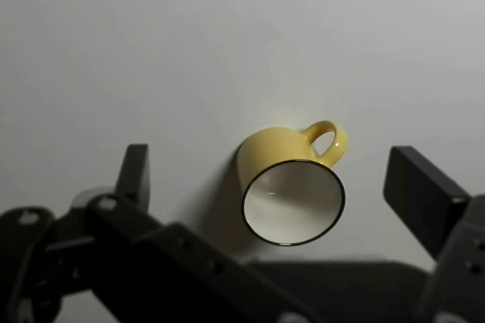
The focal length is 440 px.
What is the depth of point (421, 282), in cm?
8.7
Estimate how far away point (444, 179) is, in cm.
13.1
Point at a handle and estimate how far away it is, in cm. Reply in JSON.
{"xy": [322, 127], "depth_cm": 43.9}
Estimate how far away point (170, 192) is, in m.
0.51
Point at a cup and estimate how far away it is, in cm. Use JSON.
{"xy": [293, 201], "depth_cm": 48.4}
